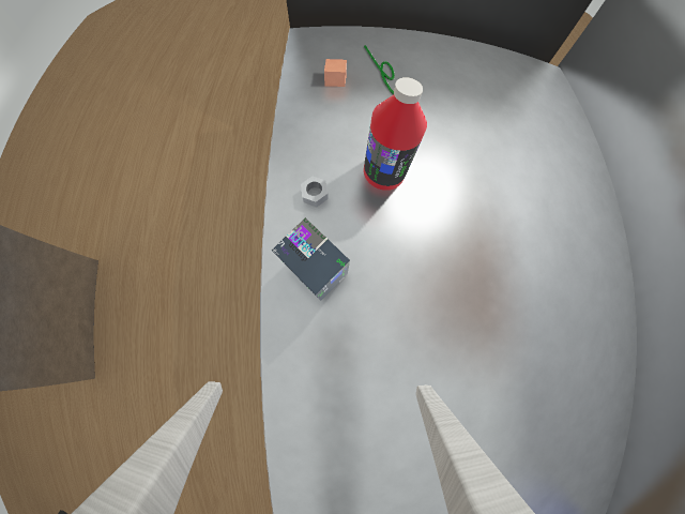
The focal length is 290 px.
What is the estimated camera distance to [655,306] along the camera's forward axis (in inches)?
13.41

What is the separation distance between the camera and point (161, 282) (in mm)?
1302

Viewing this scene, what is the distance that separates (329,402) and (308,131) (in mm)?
439

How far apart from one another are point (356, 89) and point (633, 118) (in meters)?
0.65

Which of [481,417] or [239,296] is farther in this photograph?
[239,296]

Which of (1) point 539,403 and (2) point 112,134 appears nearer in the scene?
(1) point 539,403

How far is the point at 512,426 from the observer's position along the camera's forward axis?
14.15 inches

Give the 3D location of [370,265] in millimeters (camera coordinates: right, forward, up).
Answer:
(41, 416, -12)

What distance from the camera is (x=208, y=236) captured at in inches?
53.50

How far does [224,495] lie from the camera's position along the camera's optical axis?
3.466ft

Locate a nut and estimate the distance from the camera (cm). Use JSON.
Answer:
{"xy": [314, 184], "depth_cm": 43.2}

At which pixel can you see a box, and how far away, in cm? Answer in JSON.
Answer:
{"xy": [313, 258], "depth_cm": 31.8}

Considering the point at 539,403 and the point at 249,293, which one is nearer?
the point at 539,403

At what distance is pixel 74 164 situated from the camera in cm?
148.0

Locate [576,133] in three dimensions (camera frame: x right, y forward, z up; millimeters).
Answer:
(577, 493, 305)

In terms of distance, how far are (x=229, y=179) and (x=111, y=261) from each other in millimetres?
893

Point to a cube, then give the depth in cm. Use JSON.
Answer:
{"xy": [335, 73], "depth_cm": 45.7}

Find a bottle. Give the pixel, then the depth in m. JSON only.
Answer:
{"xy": [395, 136], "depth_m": 0.308}

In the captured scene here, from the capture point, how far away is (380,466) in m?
0.35

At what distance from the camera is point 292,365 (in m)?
0.38

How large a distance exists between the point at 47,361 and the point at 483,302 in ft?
5.96
